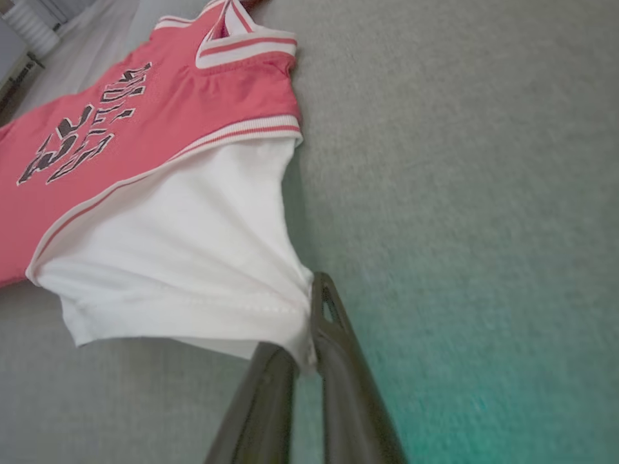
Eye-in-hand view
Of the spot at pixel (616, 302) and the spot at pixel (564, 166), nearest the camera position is the spot at pixel (616, 302).
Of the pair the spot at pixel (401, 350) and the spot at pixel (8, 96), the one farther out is the spot at pixel (8, 96).
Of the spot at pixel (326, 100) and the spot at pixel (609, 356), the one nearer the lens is the spot at pixel (609, 356).
